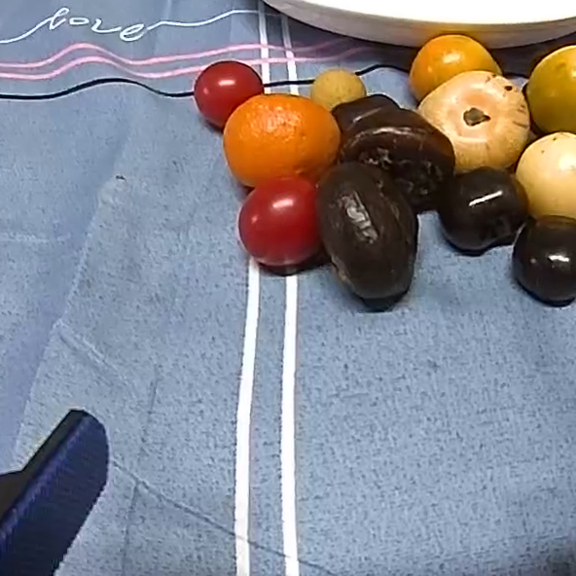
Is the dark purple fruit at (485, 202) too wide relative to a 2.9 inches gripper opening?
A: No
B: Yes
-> A
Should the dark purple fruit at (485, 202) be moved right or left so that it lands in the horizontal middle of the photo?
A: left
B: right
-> A
